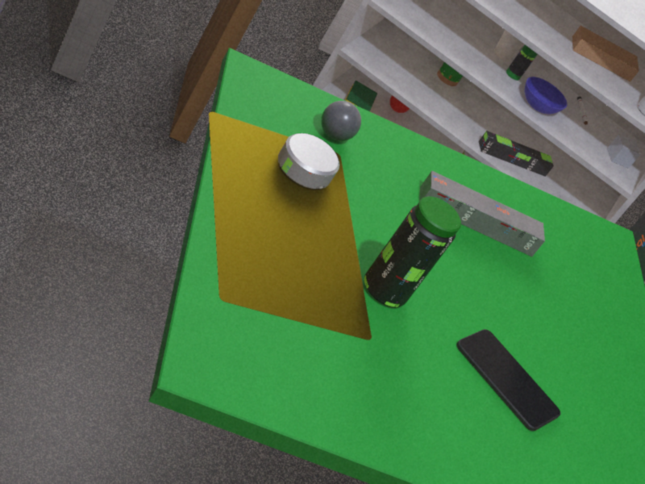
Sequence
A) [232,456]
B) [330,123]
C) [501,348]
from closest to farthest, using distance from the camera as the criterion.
[501,348] → [330,123] → [232,456]

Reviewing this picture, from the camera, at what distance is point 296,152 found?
1.771 metres

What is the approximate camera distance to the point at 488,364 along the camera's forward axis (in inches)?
66.28

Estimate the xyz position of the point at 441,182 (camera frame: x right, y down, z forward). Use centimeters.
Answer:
(17.9, -8.9, 189.2)

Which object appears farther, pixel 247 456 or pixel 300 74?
pixel 300 74

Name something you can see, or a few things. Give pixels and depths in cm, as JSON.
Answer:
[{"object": "jar", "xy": [412, 252], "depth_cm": 161.7}, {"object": "can", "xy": [308, 161], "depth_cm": 177.0}]

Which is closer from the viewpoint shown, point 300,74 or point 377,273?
point 377,273

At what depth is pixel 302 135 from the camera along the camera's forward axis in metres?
1.809

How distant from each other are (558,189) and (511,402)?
1.746 metres

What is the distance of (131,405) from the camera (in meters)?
2.589

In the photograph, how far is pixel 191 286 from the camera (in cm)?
153.1

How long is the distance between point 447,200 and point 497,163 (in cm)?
141.7

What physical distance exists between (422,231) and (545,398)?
29.6 centimetres

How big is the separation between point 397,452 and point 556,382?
0.343 m

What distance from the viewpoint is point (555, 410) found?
1680 millimetres

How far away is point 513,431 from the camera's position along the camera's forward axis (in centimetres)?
162.4

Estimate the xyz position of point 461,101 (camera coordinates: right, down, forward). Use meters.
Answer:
(0.377, -0.382, 3.410)

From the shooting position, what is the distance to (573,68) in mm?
3067
